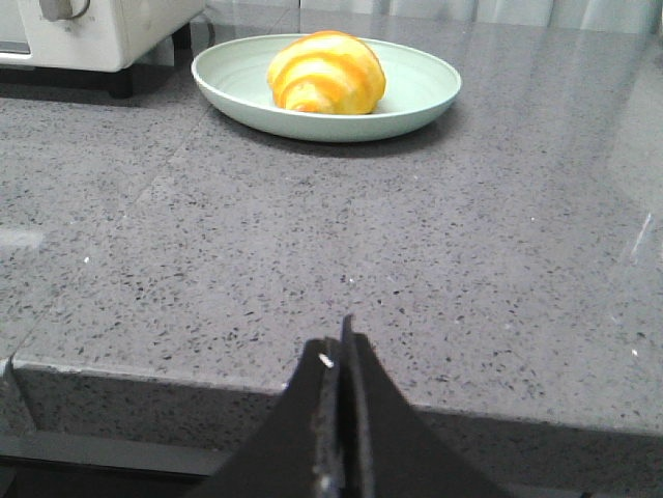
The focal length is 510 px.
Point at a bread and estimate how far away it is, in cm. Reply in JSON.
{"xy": [327, 73], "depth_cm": 32.4}
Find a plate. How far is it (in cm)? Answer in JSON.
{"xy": [229, 72], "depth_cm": 40.2}
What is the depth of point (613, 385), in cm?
18.2
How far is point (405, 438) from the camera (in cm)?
7.4
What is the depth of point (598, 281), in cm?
23.0
